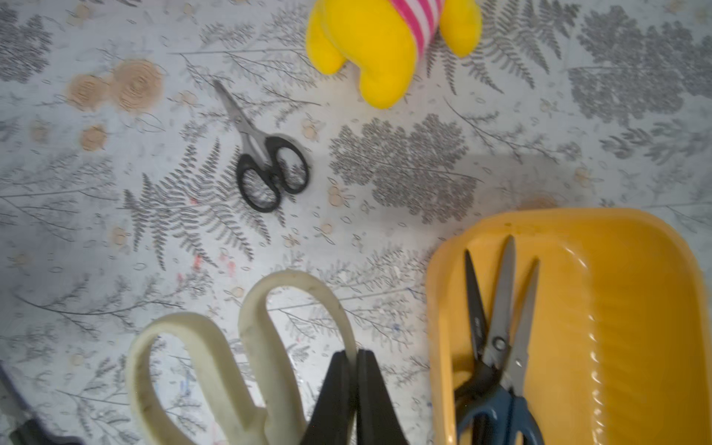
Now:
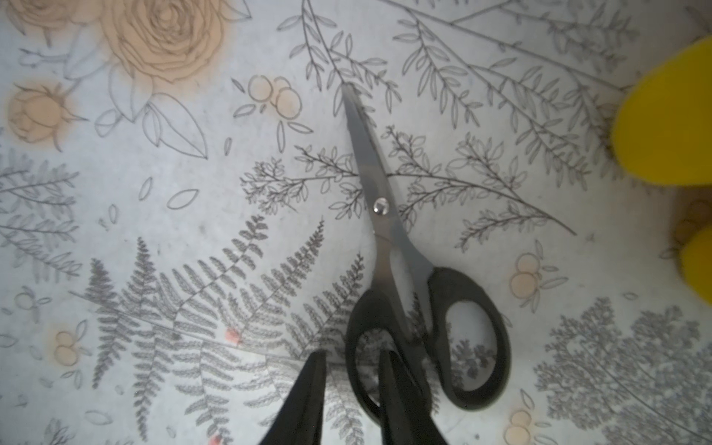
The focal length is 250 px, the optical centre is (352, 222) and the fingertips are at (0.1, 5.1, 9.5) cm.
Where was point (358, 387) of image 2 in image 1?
[249, 201]
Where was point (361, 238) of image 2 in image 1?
[234, 138]
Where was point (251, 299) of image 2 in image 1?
[196, 181]
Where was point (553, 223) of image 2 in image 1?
[310, 104]
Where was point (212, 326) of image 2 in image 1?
[183, 200]
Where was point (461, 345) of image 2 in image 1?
[293, 167]
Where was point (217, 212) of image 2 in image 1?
[173, 149]
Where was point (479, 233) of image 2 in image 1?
[282, 118]
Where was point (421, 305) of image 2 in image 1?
[266, 155]
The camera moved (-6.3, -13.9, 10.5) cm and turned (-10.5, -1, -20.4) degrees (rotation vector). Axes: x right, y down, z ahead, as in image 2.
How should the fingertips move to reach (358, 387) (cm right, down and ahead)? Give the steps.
Match in image 1: (249, 201)
Lens distortion: small
Corrected for the turn = (249, 201) rotated by (10.5, 1, 20.4) degrees = (272, 119)
Shift in y = 119 - 387 = -268 px
Pixels from centre = 119 - 222 = -103 px
Depth = (focal length × move down - pixels from centre × move ahead) / shift = (250 × (-13.9) - (-103) × 10.5) / (-268) = (-3475 - (-1081.5)) / (-268) = -2393.5 / (-268) = 8.9 cm
Right of the camera ≈ 0.2 cm
Down from the camera ≈ 5.6 cm
Offset = (right, down, depth) - fingertips = (0.2, 5.6, 8.9) - (0.1, 5.1, 9.5) = (0.1, 0.5, -0.6) cm
Between the fingers? yes
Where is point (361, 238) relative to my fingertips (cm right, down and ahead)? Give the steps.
Match in image 1: (234, 138)
Lens distortion: small
Corrected for the turn = (234, 138) rotated by (10.5, 1, 20.4) degrees = (276, 45)
Shift in y = 45 - 238 = -193 px
Pixels from centre = 45 - 222 = -177 px
Depth = (focal length × move down - pixels from centre × move ahead) / shift = (250 × (-13.9) - (-177) × 10.5) / (-193) = (-3475 - (-1858.5)) / (-193) = -1616.5 / (-193) = 8.4 cm
Right of the camera = (x - centre x) × depth / focal length = (361 - 352) × 8.4 / 250 = 0.3 cm
Down from the camera = (y - centre y) × depth / focal length = (238 - 222) × 8.4 / 250 = 0.5 cm
Offset = (right, down, depth) - fingertips = (0.3, 0.5, 8.4) - (0.1, 5.1, 9.5) = (0.2, -4.6, -1.1) cm
Between the fingers? no
